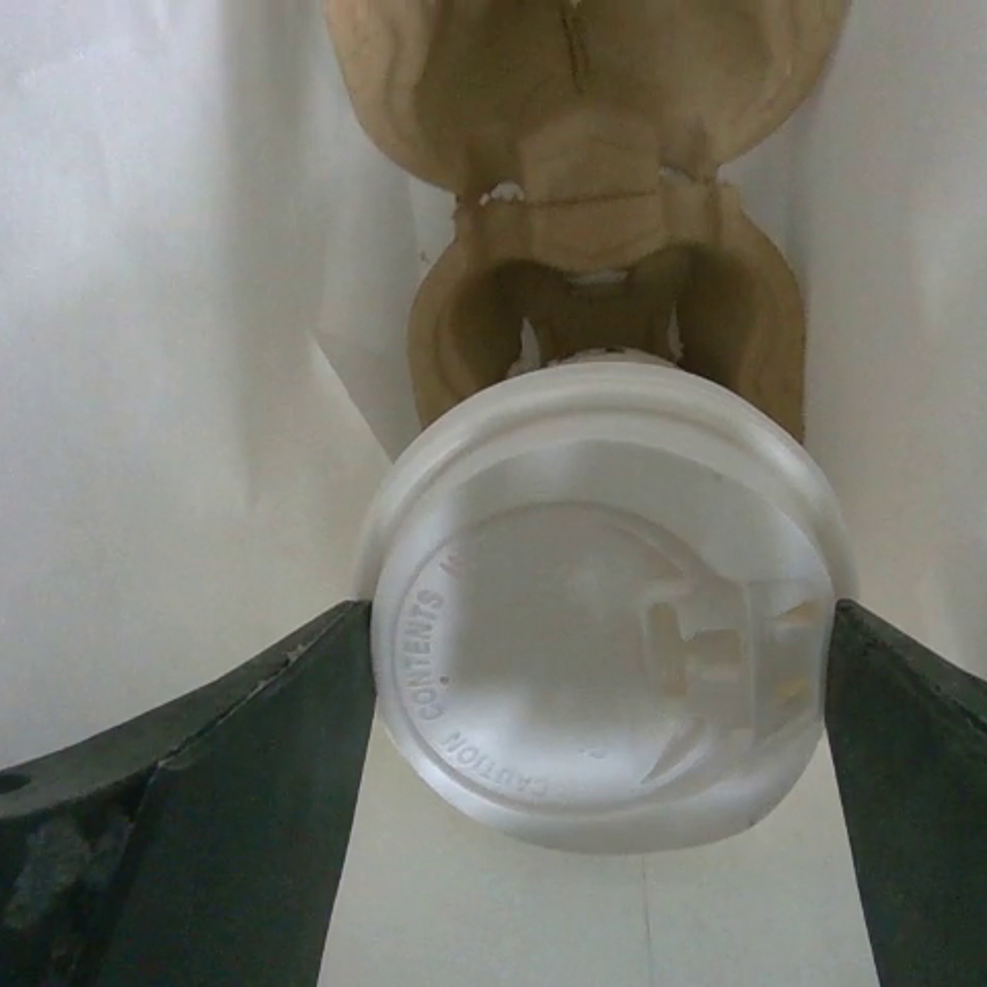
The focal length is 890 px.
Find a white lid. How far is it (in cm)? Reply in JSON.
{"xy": [609, 570], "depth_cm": 14.3}
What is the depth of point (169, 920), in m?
0.077
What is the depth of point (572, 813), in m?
0.153
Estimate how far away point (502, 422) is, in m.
0.138
